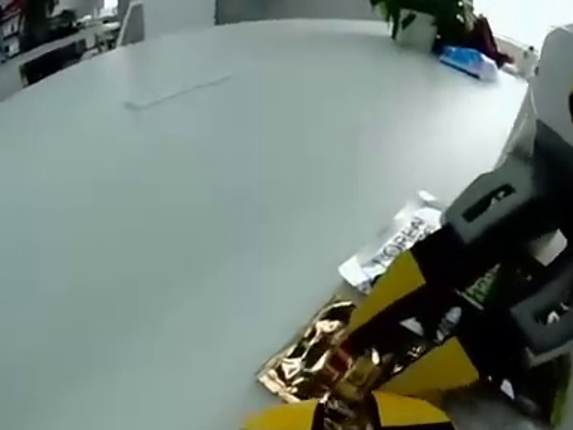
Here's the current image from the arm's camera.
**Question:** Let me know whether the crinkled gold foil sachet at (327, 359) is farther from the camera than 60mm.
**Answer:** yes

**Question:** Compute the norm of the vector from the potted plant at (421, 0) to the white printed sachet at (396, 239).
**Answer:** Roughly 89.6cm.

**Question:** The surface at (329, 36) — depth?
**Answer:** The camera is 80.8cm from the surface at (329, 36).

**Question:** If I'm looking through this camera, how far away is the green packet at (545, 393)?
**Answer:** About 10.8cm.

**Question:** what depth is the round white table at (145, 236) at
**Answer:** 19.4cm.

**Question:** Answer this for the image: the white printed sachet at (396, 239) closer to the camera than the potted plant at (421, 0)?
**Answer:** yes

